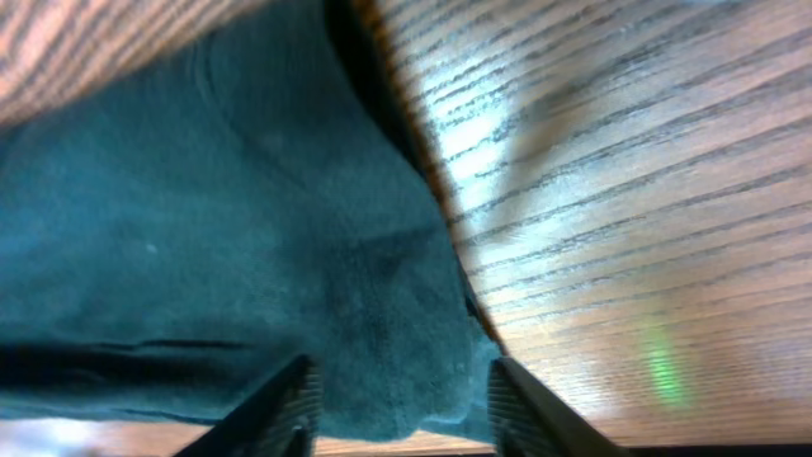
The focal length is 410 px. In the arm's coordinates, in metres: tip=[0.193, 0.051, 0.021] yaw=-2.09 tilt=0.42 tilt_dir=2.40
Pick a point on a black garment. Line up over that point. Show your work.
Black garment: pixel (226, 243)
Spot straight below the gripper: (412, 283)
Offset right in the picture ≈ -0.052 m
Offset up in the picture ≈ 0.008 m
Picture right, in the arm's axes = (cos(yaw), sin(yaw)) = (cos(-2.09), sin(-2.09)) = (-0.496, -0.868)
Picture up, in the arm's axes = (-sin(yaw), cos(yaw)) = (0.868, -0.496)
Move = offset right × picture right + offset up × picture up = -0.052 × (-0.496, -0.868) + 0.008 × (0.868, -0.496) = (0.033, 0.041) m
Target = tip + move = (0.193, 0.051) + (0.033, 0.041) = (0.226, 0.092) m
Length of the move = √(0.033² + 0.041²) = 0.053 m
Lined up before moving (within 0.02 m)? 0.053 ≥ 0.02, so no
